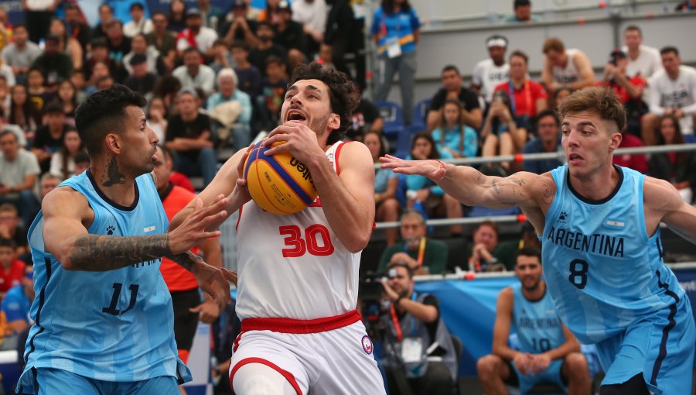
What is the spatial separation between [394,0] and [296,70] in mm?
10731

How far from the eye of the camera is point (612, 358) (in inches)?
236

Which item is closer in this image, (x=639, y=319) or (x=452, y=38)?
(x=639, y=319)

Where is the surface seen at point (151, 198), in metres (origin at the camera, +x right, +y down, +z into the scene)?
(-1.21, 0.01, 5.57)

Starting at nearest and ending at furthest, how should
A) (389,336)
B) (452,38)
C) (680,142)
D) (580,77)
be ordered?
(389,336) → (680,142) → (580,77) → (452,38)

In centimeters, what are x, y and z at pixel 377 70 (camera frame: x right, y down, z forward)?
(57, -244, 1722)

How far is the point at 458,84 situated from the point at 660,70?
3043 millimetres

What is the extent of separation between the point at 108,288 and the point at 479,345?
6043 mm

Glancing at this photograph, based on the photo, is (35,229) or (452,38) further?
(452,38)

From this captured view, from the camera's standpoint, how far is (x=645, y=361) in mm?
5621

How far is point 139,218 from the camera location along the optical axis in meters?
5.34

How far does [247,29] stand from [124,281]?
12.6 metres

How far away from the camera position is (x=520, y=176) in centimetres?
581

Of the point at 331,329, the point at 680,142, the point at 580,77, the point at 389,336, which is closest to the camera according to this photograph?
the point at 331,329

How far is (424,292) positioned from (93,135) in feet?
18.3

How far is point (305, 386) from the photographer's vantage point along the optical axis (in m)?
4.65

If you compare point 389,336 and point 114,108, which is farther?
point 389,336

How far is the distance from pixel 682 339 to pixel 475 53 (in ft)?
39.4

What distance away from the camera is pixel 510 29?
1691 cm

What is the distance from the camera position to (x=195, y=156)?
13.5 metres

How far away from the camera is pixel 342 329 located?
4.90m

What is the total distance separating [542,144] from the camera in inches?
463

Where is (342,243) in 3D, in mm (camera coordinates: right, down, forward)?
(-32, 251, 4902)
